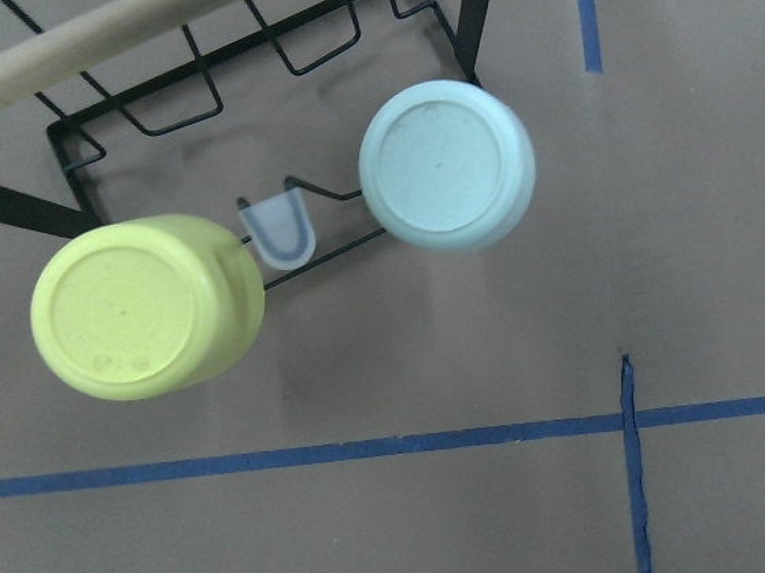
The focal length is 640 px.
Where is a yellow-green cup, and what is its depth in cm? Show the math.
Location: (147, 306)
Endpoints: (34, 335), (261, 278)
Apparent size = √((261 − 34)² + (335 − 278)²) = 234 px
Physical size ≈ 8.2 cm
Depth = focal length × physical size ÷ apparent size = 640 × 8.2 ÷ 234 = 22.4 cm
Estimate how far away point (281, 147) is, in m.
0.368
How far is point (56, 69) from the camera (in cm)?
19.2
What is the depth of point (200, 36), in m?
0.371
